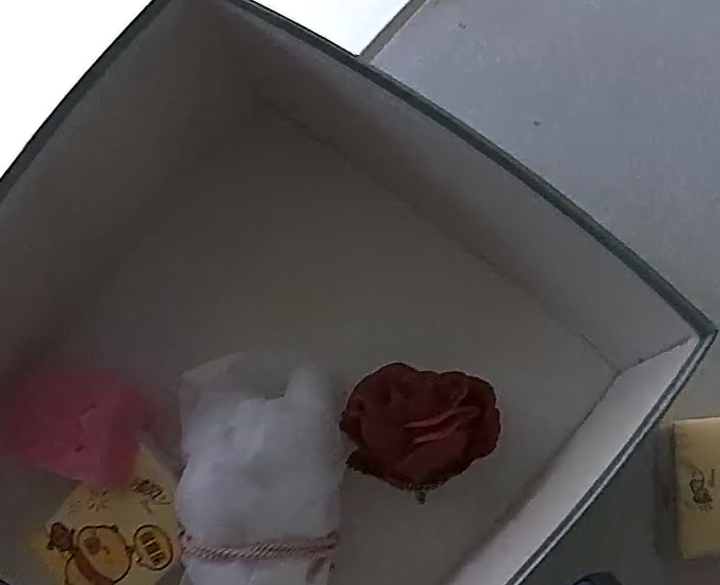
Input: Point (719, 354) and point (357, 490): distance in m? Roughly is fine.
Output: 0.15 meters
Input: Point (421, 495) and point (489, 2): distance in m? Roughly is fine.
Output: 0.22 meters
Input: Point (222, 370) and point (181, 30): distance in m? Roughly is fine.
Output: 0.12 meters
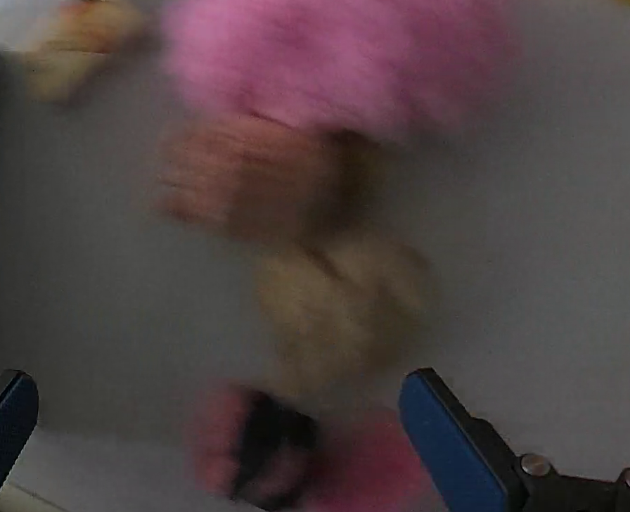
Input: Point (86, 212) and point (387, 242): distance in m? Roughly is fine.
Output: 0.16 meters
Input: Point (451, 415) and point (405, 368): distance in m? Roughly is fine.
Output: 0.12 meters
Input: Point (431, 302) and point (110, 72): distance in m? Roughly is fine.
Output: 0.21 meters
